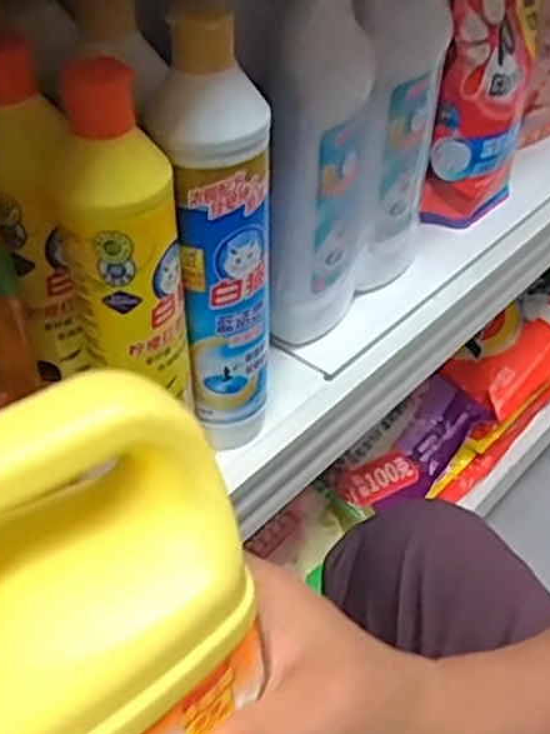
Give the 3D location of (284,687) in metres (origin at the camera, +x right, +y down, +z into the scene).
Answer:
(0.003, 0.100, 0.243)

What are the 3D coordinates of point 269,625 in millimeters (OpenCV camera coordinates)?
(-2, 86, 261)

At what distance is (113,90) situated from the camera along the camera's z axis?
0.346m

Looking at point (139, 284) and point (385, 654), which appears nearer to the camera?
point (385, 654)

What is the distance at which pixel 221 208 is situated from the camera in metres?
0.404

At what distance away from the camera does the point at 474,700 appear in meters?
0.278

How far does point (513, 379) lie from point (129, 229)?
76.3 centimetres

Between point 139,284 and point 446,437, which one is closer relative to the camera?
point 139,284

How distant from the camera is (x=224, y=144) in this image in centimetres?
39.4

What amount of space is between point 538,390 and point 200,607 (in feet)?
3.167

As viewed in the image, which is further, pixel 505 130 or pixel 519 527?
pixel 519 527

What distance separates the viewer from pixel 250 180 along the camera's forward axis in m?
0.405

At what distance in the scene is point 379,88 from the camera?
53.0cm

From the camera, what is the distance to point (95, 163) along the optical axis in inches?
14.48

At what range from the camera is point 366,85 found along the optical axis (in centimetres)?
52.1

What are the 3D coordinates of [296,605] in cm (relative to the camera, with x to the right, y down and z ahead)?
(0.8, 8.2, 27.1)

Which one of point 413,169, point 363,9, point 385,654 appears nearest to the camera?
point 385,654

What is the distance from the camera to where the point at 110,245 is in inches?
14.52

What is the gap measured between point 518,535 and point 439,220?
0.604m

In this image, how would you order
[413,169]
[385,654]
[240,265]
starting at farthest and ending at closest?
[413,169]
[240,265]
[385,654]

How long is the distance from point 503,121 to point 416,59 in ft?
0.479

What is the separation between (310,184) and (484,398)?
578 mm

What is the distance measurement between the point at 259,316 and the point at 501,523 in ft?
2.646
